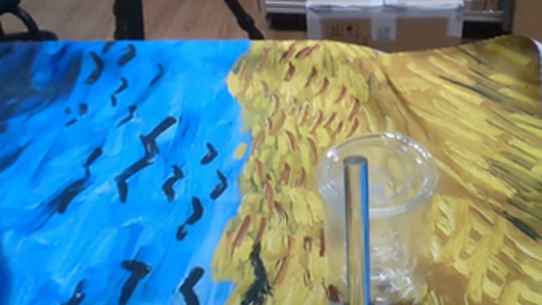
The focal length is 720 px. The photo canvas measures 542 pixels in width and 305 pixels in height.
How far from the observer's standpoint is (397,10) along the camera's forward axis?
171.1 cm

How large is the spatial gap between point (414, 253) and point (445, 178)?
0.137 meters

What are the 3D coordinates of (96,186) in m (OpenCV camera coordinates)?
(-0.151, 0.029, 0.668)

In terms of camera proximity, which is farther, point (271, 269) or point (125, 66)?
point (125, 66)

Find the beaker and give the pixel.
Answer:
(378, 214)

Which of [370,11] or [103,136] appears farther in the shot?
[370,11]

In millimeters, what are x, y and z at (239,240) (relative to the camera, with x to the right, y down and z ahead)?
(-25, 71, 602)

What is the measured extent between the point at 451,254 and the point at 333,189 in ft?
0.476

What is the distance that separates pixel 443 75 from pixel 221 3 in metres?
1.869

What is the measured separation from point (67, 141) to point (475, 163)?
1.255 ft

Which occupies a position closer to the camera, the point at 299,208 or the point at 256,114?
the point at 299,208

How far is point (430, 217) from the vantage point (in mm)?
499

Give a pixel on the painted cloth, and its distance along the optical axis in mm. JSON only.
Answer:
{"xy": [95, 203], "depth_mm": 651}

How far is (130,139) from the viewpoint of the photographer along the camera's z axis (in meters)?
0.710

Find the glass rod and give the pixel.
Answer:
(354, 241)

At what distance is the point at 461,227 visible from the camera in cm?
58.5

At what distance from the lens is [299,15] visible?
2262 millimetres

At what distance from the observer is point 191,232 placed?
0.614m

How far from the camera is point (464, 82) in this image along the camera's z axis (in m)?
0.726

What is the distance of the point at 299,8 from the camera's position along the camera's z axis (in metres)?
2.224
